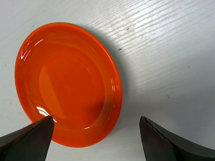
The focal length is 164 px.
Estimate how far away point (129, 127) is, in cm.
20.5
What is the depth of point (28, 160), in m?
0.10
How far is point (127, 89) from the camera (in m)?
0.19
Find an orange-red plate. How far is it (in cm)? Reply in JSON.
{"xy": [67, 83], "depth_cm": 20.9}
